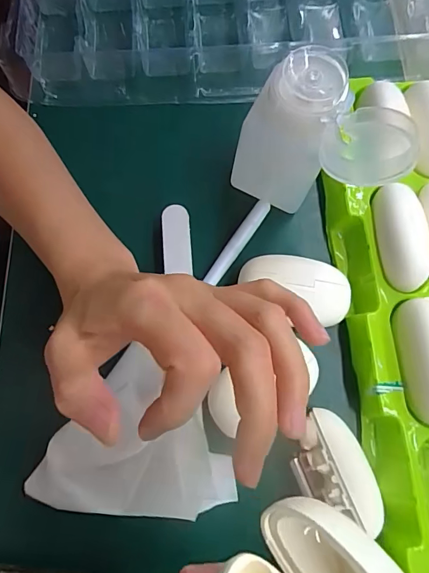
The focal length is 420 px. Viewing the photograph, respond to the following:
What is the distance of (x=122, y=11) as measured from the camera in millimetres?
333

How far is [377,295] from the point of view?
0.261m

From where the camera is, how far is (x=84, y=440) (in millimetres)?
255

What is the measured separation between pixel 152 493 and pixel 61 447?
0.058m

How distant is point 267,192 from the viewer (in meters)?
0.286

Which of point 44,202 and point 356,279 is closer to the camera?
point 44,202

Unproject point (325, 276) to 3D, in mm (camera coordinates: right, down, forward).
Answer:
(69, -7, 266)

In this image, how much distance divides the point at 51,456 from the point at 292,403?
16.5cm

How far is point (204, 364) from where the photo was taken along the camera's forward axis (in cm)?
14.4

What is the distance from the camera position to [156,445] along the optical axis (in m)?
0.257

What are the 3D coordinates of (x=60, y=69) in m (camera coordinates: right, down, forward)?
(-0.117, -0.165, 0.300)

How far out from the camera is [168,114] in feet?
1.007

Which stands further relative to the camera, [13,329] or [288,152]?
[13,329]

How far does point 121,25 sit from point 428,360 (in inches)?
13.47

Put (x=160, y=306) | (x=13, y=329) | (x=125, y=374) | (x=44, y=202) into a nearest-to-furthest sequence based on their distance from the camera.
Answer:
(x=160, y=306) < (x=44, y=202) < (x=125, y=374) < (x=13, y=329)

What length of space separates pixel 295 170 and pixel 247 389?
0.150 metres

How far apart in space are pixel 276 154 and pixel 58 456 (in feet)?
0.714

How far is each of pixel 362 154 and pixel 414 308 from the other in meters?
0.105

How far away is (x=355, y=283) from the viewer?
10.94 inches

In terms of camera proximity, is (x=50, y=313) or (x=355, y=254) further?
(x=50, y=313)

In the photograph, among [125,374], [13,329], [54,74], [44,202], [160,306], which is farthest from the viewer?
[13,329]

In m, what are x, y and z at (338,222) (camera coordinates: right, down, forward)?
(0.082, -0.043, 0.282)

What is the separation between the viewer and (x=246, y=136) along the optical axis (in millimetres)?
253
